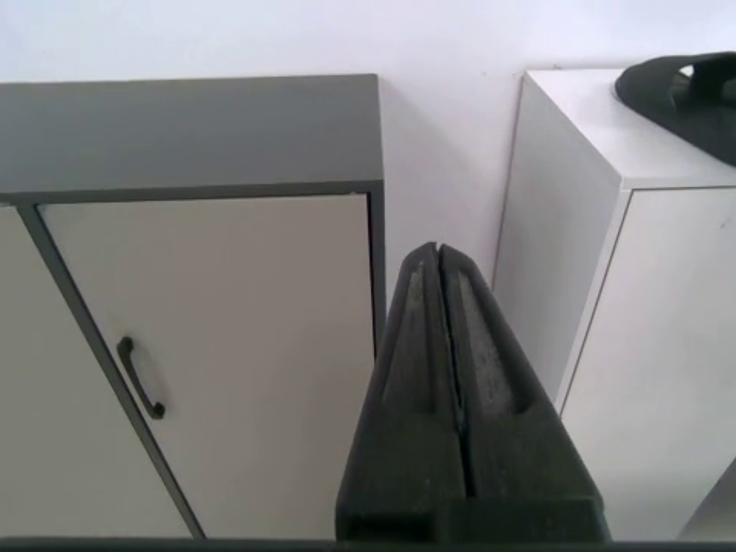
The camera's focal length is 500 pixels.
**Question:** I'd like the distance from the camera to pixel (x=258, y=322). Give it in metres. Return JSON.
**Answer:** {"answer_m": 0.437}

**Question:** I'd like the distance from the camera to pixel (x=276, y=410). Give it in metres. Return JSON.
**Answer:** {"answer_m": 0.510}

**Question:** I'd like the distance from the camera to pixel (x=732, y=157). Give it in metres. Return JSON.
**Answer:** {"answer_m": 0.363}

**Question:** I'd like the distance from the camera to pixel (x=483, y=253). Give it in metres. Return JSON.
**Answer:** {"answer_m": 0.731}

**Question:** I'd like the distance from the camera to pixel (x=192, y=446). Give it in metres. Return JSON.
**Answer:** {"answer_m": 0.549}

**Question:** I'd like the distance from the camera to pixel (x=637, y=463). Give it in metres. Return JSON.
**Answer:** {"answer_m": 0.592}

